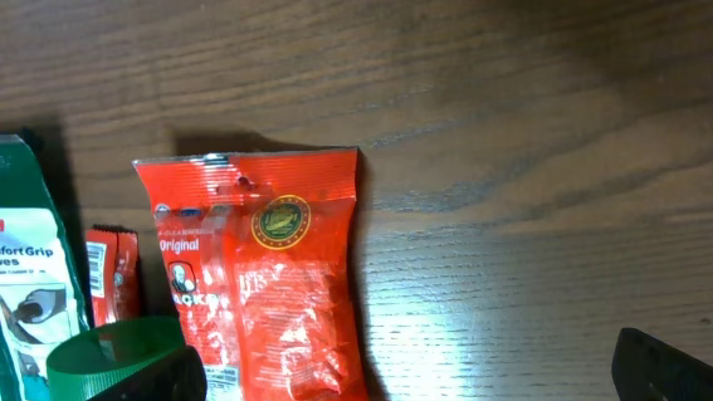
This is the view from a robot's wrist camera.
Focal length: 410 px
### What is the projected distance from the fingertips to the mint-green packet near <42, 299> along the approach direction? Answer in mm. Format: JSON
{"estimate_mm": 134}

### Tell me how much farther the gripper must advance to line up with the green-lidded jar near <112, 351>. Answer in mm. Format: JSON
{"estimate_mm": 90}

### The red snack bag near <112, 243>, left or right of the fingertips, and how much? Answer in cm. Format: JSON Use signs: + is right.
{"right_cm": -17.1}

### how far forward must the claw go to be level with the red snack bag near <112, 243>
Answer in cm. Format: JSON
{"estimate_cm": 14.1}

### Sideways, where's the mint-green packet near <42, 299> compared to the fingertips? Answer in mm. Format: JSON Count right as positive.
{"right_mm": -220}

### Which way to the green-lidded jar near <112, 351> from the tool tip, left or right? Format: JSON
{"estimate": "left"}

